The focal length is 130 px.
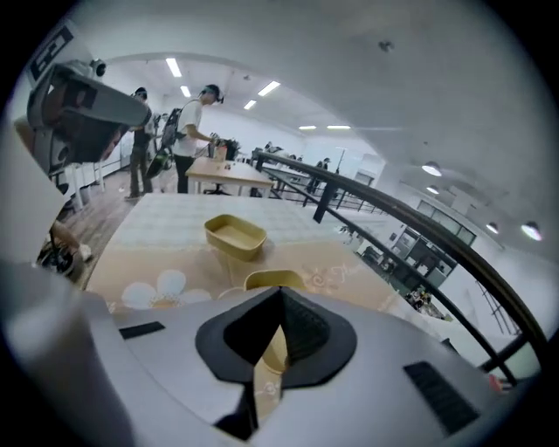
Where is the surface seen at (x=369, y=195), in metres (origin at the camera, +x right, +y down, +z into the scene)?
(0.462, -0.137, 0.600)

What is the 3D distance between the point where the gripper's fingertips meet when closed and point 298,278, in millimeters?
175

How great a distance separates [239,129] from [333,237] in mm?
6868

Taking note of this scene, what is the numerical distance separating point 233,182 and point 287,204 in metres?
0.591

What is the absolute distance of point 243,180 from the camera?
111.5 centimetres

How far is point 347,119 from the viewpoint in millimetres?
2285

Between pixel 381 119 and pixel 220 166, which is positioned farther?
pixel 381 119

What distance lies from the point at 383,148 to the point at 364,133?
3.976ft

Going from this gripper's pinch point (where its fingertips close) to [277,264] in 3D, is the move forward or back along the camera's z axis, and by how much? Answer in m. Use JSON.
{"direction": "forward", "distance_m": 0.233}

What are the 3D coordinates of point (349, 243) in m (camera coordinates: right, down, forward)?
(3.168, 0.976, 5.590)

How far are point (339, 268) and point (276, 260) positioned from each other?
0.208m

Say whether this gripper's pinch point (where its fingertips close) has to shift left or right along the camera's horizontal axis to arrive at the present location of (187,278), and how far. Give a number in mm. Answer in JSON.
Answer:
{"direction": "left", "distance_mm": 179}

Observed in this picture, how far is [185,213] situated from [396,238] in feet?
29.492

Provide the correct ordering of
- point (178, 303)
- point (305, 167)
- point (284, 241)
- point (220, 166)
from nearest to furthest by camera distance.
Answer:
point (178, 303), point (284, 241), point (305, 167), point (220, 166)

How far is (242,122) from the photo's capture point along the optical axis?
5233 mm

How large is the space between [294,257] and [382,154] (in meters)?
5.114

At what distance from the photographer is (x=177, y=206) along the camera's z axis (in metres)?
0.430

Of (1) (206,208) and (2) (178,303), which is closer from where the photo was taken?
(2) (178,303)

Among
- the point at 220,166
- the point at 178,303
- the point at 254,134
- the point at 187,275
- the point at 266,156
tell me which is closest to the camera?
the point at 178,303

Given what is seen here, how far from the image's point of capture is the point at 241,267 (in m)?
0.296

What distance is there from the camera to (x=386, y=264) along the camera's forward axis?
5.784m

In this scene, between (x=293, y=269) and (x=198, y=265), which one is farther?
(x=293, y=269)

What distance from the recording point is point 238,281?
0.260 m

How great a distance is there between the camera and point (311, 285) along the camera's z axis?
0.306 metres

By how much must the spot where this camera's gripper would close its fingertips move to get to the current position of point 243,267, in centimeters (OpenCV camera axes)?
(-8.0, 5.5, 19.1)

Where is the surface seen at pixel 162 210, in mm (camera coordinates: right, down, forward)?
(-418, -39, 378)

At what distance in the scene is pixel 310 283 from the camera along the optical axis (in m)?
0.310
